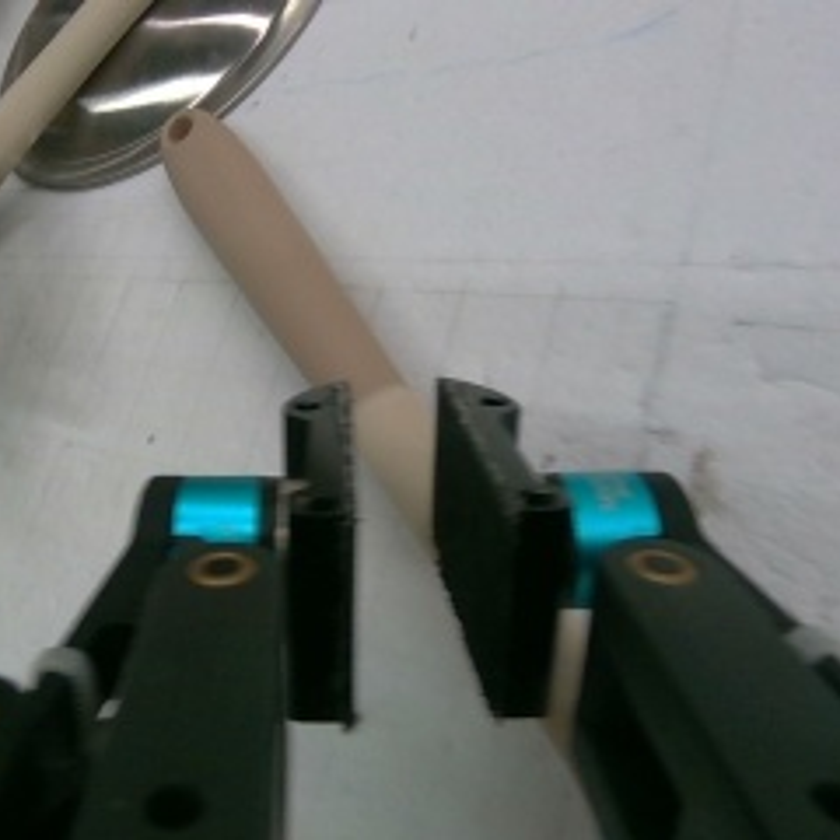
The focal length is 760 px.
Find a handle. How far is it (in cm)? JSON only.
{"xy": [236, 204], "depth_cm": 17.6}
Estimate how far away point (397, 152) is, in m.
0.176
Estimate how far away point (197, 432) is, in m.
0.175
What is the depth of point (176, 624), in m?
0.062
